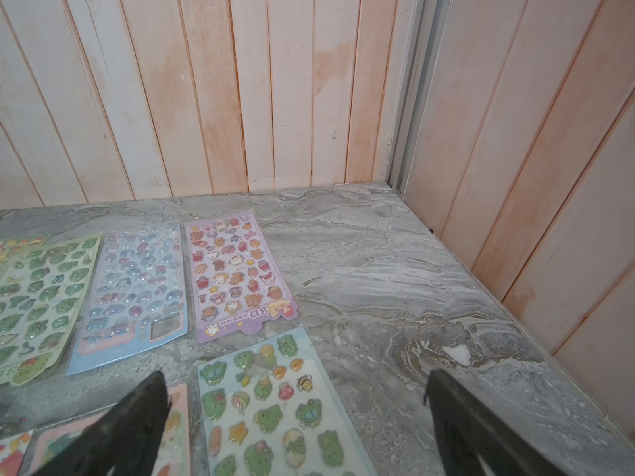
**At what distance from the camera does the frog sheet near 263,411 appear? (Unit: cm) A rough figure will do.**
About 19 cm.

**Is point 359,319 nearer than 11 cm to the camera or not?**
No.

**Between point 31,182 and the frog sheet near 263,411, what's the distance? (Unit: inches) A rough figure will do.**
About 20 in.

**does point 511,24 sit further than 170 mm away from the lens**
Yes.

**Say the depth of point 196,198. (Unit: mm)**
About 440 mm.

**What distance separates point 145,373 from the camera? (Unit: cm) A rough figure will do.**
About 21 cm.

